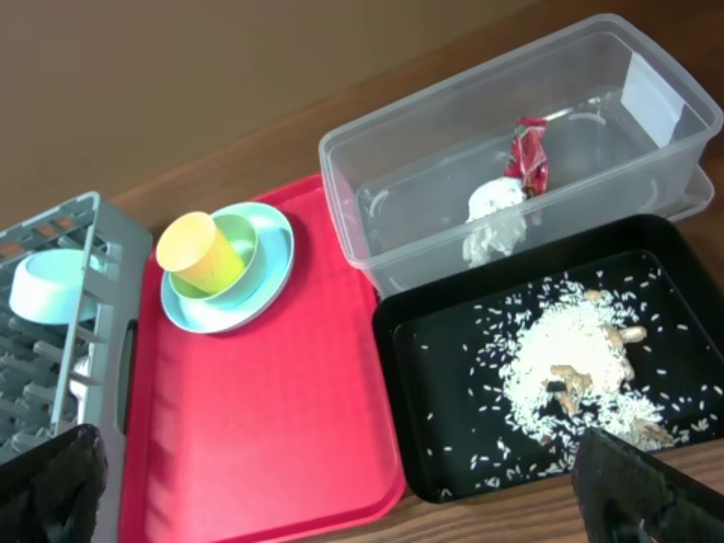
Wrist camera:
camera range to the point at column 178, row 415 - 0.52 m
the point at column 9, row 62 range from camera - 0.59 m
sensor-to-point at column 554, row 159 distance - 0.53 m
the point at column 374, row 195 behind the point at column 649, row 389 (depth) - 0.19 m
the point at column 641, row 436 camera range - 0.38 m
